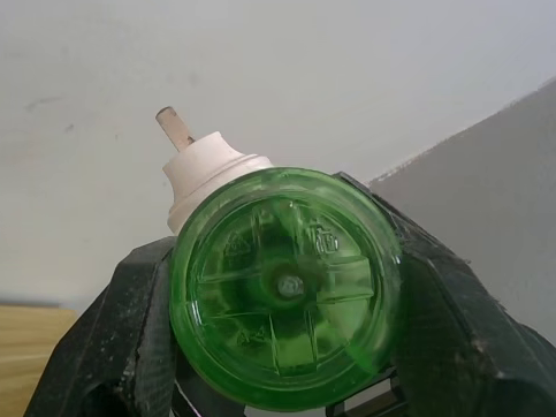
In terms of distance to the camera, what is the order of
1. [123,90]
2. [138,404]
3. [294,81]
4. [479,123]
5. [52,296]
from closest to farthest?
[138,404], [123,90], [294,81], [52,296], [479,123]

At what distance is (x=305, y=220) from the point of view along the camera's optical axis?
0.084m

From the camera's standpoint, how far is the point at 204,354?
0.079 meters

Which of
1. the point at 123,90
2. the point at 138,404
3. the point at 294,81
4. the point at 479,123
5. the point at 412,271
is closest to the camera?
the point at 138,404

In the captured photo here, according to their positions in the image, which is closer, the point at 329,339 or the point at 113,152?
the point at 329,339

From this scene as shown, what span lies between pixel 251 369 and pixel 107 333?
0.028 meters

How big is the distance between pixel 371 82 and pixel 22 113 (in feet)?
0.899

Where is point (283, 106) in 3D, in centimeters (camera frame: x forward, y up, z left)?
(34.7, 7.7, -0.3)

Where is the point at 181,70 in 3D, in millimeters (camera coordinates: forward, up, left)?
(253, 78, 55)

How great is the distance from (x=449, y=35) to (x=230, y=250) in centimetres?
36.9

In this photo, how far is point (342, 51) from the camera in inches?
12.71

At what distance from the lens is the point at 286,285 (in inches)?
3.25

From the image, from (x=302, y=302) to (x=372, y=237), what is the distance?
0.017 m

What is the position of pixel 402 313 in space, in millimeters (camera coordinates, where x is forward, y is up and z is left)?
(81, -18, -21)

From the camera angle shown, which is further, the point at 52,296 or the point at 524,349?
the point at 52,296

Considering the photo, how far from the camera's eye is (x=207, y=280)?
0.271 feet

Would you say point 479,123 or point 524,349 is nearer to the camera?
point 524,349

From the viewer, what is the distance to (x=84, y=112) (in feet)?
0.785

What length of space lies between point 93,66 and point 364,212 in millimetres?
183

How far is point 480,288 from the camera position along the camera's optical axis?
0.072 m

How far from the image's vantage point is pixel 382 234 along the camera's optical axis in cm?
8.2

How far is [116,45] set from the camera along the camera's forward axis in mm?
212

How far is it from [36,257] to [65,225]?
2.01 inches
